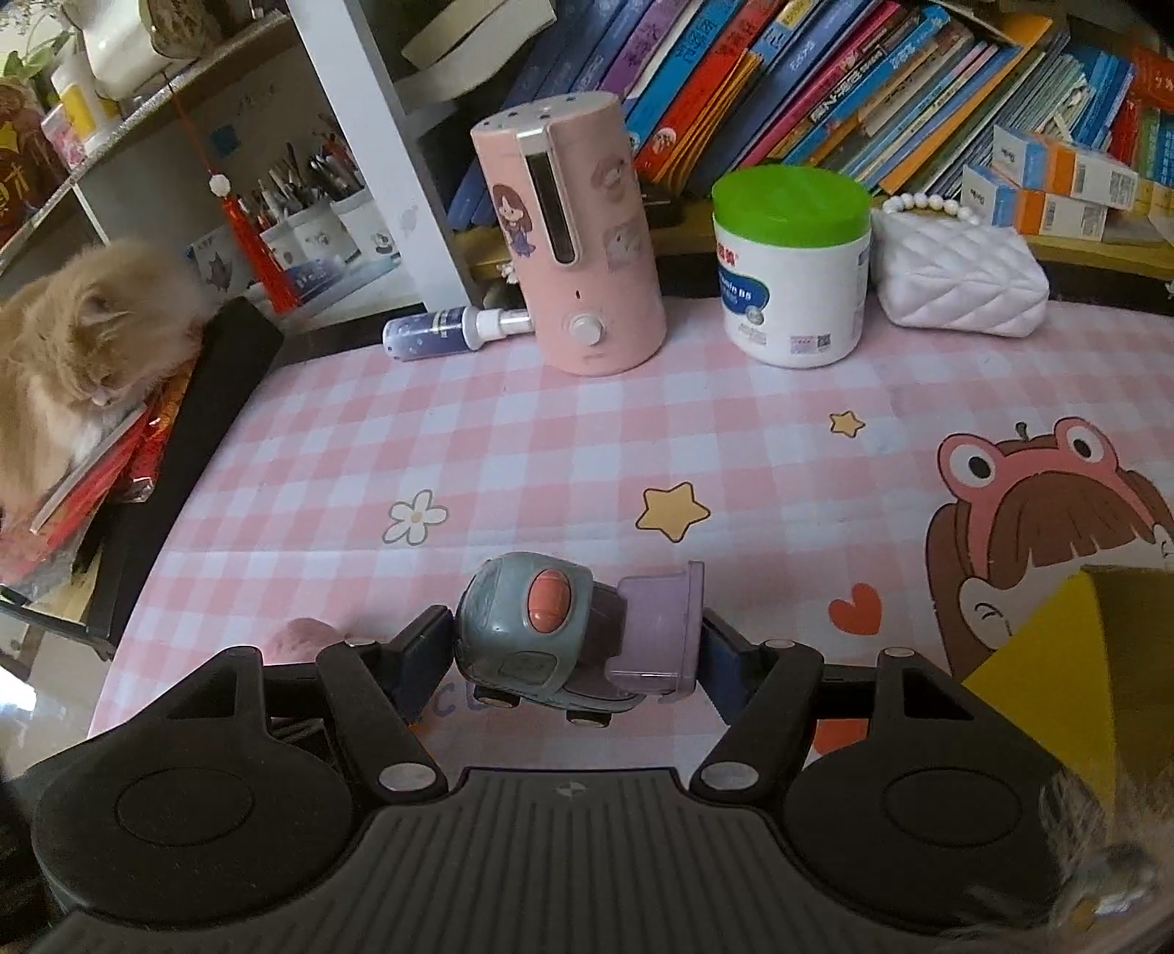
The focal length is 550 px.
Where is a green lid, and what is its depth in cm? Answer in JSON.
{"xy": [792, 208], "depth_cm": 24.0}
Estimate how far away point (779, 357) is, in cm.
29.3
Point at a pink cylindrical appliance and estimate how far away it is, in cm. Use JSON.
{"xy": [580, 243], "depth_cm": 26.5}
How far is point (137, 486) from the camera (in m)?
0.342
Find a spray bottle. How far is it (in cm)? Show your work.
Position in the image: (448, 331)
Edges: (453, 308), (460, 354)
Apparent size = sqrt((460 - 453)^2 + (354 - 308)^2) = 47 px
Real size: about 3.4 cm
Depth = focal length * real size / apparent size = 550 * 3.4 / 47 = 39.8 cm
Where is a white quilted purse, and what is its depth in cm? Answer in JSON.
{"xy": [962, 279], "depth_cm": 25.0}
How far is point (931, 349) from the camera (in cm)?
28.5
